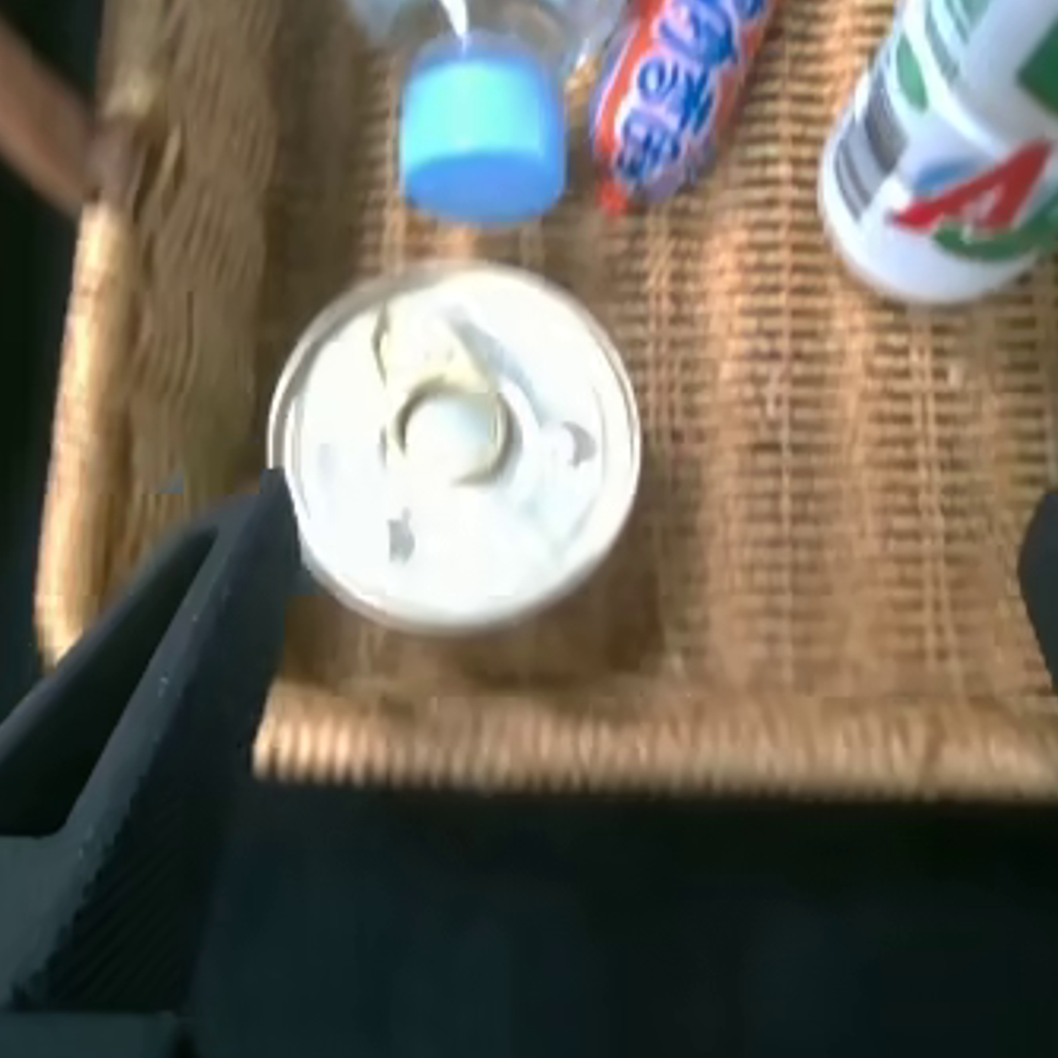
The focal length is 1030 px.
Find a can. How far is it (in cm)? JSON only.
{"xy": [457, 451], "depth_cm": 17.7}
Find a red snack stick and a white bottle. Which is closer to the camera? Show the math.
Red snack stick: pixel (682, 74), depth ≈ 20.7 cm
White bottle: pixel (1018, 121), depth ≈ 15.9 cm
Compare the depths: 15.9 < 20.7
Answer: white bottle
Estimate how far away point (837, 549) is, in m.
0.22
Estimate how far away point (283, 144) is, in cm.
23.2
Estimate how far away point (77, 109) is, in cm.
15.9
